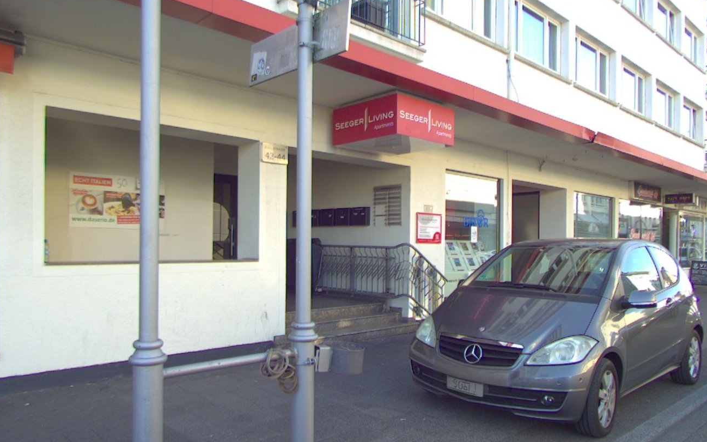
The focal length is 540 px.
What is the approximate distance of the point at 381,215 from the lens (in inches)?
378

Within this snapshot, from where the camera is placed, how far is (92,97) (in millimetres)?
5523

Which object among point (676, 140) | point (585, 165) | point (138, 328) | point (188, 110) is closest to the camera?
point (138, 328)

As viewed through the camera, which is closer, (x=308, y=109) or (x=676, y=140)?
(x=308, y=109)

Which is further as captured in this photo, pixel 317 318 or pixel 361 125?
pixel 317 318

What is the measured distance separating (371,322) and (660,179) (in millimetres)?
12507

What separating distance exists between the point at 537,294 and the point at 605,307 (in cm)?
54

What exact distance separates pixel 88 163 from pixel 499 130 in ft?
21.8

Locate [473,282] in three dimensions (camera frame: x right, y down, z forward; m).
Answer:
(1.22, 0.61, 5.58)

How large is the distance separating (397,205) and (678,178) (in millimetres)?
11641

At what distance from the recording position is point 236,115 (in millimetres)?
6734

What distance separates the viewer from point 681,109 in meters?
19.8

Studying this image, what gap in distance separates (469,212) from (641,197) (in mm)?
7643

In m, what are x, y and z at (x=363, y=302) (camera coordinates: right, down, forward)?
(0.16, 1.30, 8.93)

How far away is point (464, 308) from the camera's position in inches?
198

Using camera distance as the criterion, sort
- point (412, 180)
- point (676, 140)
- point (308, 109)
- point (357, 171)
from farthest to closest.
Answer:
point (676, 140)
point (357, 171)
point (412, 180)
point (308, 109)

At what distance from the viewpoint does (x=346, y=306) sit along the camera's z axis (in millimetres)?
8674

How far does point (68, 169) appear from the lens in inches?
283

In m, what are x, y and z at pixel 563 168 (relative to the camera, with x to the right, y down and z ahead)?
(4.94, -1.19, 13.05)

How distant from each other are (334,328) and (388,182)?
9.18 ft

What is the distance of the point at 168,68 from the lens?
2.22m

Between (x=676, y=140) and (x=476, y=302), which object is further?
(x=676, y=140)

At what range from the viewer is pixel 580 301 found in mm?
4602
